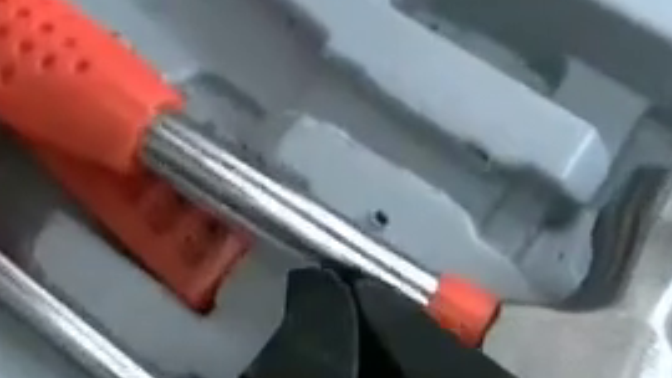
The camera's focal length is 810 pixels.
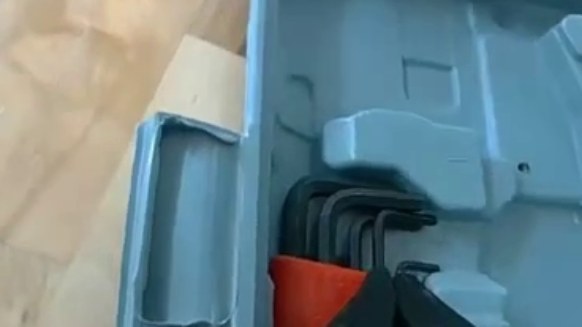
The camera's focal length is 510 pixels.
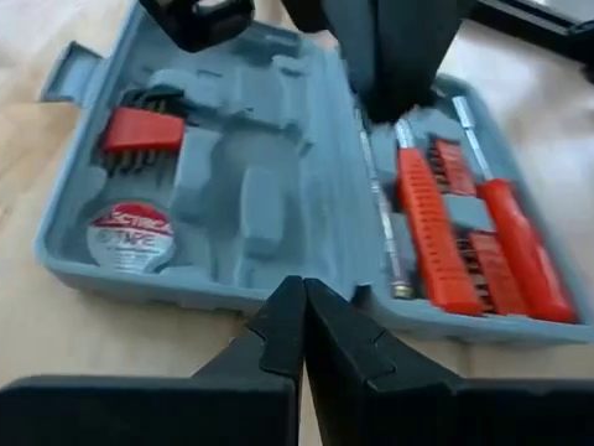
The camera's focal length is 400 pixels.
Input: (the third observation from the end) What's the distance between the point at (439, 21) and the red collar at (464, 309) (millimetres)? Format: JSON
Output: {"value_mm": 61}
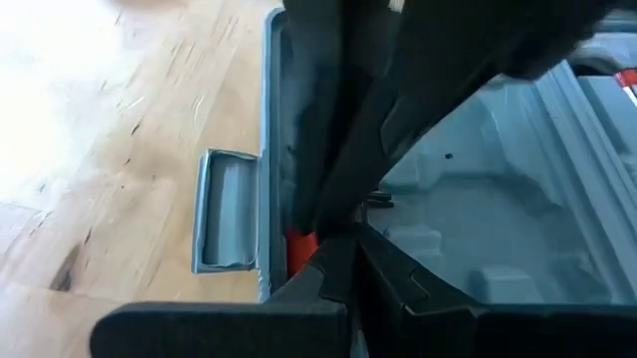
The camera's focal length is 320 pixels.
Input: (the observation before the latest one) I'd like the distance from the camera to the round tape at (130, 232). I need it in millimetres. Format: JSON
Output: {"value_mm": 159}
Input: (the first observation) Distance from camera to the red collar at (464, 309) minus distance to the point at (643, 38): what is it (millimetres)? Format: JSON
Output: {"value_mm": -24}
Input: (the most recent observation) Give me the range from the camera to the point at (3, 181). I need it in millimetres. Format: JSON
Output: {"value_mm": 101}
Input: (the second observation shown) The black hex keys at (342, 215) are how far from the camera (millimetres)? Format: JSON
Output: {"value_mm": 125}
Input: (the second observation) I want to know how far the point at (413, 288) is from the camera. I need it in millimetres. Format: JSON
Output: {"value_mm": 96}
